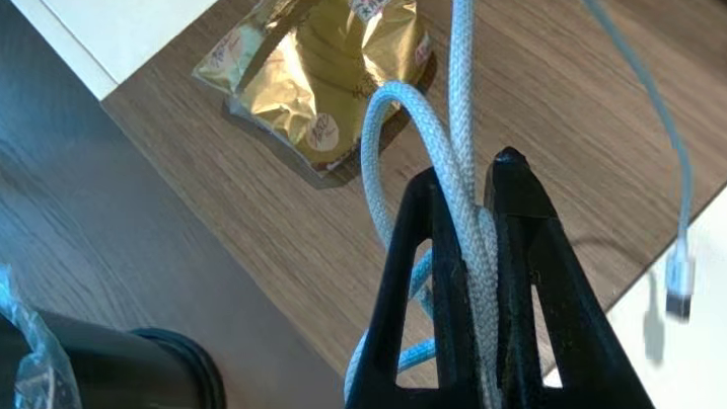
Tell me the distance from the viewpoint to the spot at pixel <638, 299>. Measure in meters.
Around 0.377m
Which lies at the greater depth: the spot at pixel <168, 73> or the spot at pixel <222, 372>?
The spot at pixel <222, 372>
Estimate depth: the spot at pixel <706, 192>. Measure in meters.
Around 0.389m
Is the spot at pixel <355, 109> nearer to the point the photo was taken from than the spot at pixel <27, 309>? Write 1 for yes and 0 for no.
1
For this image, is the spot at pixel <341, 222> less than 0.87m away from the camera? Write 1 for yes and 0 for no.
1
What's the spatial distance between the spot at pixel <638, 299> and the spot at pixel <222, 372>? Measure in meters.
Around 0.609m
